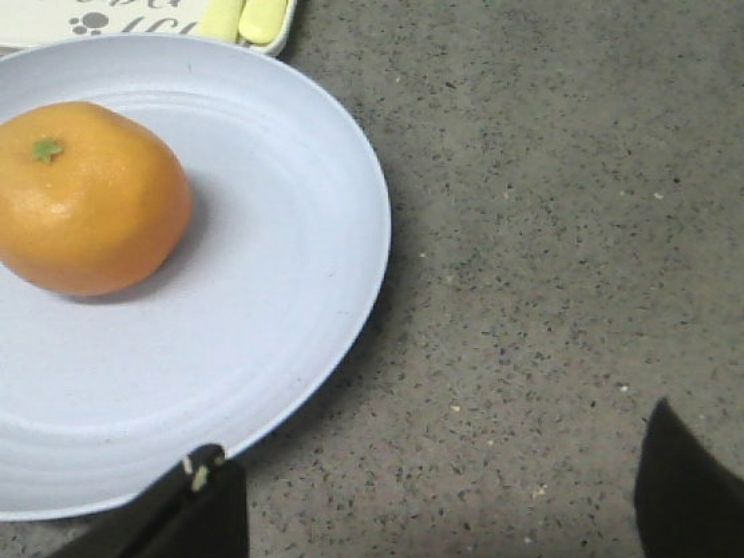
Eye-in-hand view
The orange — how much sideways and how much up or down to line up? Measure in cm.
12.1 centimeters left and 2.2 centimeters up in the end effector's frame.
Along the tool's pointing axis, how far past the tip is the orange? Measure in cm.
That'd be 13.7 centimeters.
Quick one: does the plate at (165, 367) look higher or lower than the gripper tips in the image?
In the image, the plate at (165, 367) appears higher than the gripper tips.
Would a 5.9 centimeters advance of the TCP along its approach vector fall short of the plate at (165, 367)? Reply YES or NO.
YES
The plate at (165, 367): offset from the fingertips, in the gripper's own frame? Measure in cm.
In the end effector's own frame, reaching the plate at (165, 367) takes a move of 10.5 centimeters left, 4.3 centimeters down and 13.5 centimeters forward.
